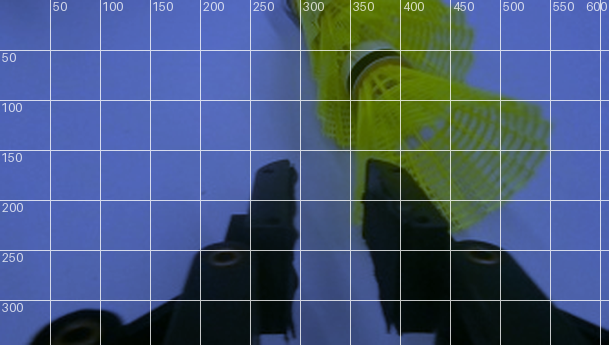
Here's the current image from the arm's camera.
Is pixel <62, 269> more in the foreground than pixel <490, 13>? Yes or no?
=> yes
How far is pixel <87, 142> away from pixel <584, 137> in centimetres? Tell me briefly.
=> My estimate is 22.5 centimeters.
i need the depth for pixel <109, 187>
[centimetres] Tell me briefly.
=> Around 14.5 centimeters.
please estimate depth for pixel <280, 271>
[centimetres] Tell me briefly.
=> Close to 7.6 centimeters.
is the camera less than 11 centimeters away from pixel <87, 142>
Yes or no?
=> no
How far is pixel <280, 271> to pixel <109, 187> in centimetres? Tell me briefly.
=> They're about 9.8 centimeters apart.
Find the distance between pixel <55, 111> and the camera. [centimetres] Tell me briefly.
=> Its depth is about 16.1 centimeters.
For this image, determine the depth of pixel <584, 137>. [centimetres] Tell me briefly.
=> Around 19.3 centimeters.
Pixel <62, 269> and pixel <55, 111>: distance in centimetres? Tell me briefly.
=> About 7.1 centimeters.
